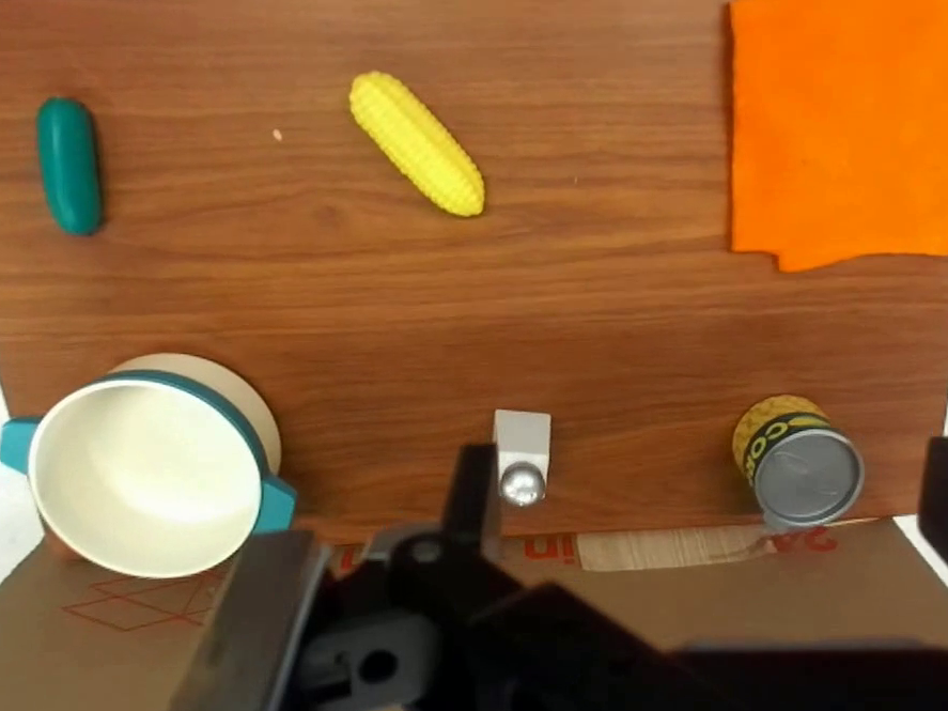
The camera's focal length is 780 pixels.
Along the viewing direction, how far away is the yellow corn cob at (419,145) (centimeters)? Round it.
41 centimeters.
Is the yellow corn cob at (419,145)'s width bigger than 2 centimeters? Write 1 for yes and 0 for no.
1
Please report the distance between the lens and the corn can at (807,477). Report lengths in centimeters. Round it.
46 centimeters.
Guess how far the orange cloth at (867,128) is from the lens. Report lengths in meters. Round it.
0.44 meters.
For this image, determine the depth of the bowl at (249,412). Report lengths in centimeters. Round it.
45 centimeters.
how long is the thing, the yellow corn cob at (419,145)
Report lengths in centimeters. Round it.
9 centimeters.
